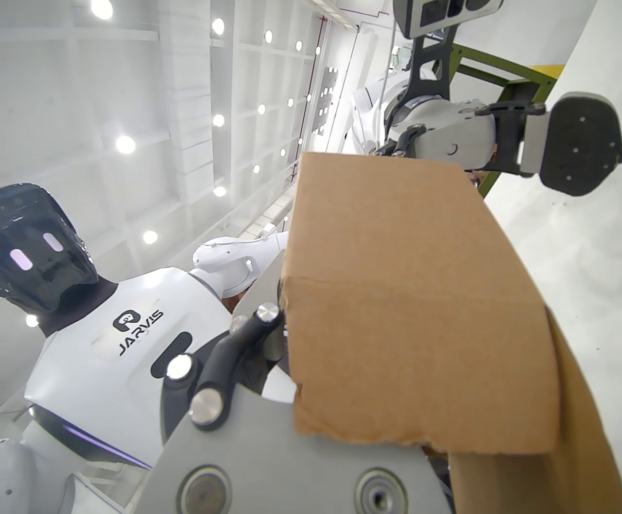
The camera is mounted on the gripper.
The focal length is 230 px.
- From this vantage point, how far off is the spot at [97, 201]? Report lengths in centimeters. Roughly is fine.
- 314 centimeters.
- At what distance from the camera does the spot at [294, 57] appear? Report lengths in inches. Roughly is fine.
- 216 inches.
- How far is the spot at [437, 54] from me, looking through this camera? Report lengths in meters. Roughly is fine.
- 0.18 meters.
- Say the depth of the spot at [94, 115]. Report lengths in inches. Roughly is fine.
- 109 inches.
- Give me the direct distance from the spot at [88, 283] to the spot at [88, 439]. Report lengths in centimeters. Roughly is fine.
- 25 centimeters.
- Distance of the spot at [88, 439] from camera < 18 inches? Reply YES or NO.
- YES.
